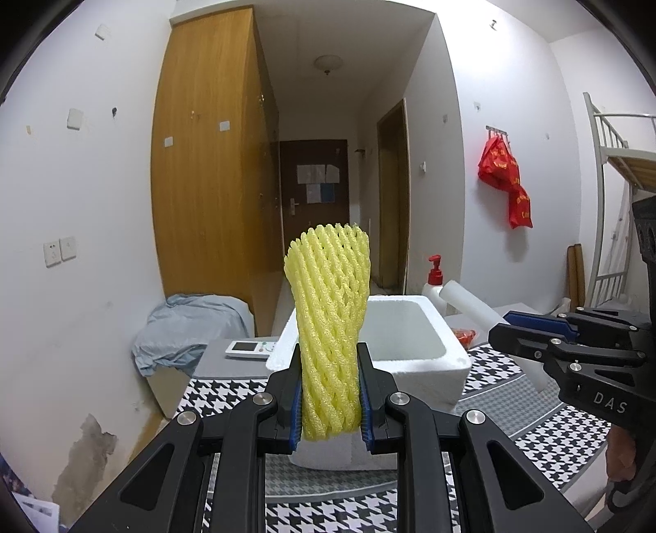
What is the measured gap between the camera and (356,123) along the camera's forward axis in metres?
3.375

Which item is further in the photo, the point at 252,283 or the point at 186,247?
the point at 252,283

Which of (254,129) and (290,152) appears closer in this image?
(254,129)

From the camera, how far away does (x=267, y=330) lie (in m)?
1.864

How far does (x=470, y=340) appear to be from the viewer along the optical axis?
47.1 cm

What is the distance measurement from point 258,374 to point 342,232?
0.378 m

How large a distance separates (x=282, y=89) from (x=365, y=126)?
1254 millimetres

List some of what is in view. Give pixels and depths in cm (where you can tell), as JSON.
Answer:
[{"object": "yellow foam net sleeve", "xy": [330, 324]}, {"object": "remote", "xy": [250, 349], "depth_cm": 48.8}, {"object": "white styrofoam box", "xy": [427, 365], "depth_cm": 19.0}, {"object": "roll", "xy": [472, 306], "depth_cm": 15.6}]

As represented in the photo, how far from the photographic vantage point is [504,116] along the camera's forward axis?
1111mm

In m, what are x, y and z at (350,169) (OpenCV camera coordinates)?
(0.324, -1.802, 3.610)

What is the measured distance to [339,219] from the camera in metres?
3.845

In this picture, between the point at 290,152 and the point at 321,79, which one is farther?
the point at 290,152

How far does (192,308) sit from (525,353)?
1448 millimetres

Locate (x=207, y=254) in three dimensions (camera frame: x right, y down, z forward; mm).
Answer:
(-701, -179, 1320)

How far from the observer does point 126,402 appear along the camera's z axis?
80.0cm

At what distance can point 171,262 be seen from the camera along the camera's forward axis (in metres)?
1.302

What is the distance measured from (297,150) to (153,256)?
2959mm

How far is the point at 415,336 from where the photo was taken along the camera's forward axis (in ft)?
1.043
